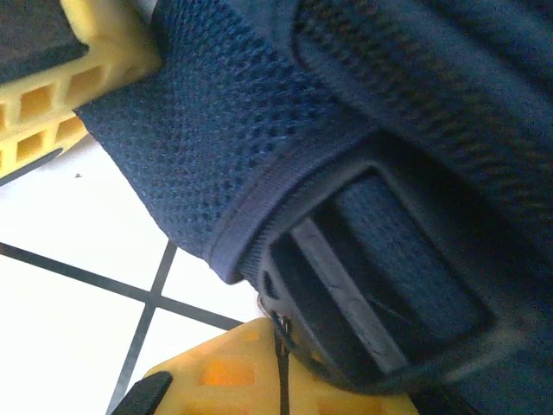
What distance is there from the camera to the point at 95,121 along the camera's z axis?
0.285ft

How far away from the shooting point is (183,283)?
0.108 meters

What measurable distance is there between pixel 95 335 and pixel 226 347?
5.7 centimetres

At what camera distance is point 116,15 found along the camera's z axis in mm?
72

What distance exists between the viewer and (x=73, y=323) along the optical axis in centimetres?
10.8

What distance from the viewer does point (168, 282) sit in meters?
0.109

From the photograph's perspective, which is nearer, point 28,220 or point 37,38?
point 37,38

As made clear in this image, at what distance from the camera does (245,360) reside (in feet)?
0.229

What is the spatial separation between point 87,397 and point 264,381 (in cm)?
7.3

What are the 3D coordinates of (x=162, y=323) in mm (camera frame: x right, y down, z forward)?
(-35, 35, 106)

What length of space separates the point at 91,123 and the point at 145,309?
0.189 feet

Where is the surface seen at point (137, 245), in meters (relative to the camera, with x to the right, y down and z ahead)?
(-0.046, 0.011, 0.112)

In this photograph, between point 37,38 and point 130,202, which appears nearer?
point 37,38

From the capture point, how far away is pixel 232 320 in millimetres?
105

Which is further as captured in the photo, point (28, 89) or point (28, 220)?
point (28, 220)

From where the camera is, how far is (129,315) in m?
0.107

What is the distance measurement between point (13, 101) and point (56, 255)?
0.066 metres

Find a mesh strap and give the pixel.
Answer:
[216,156]
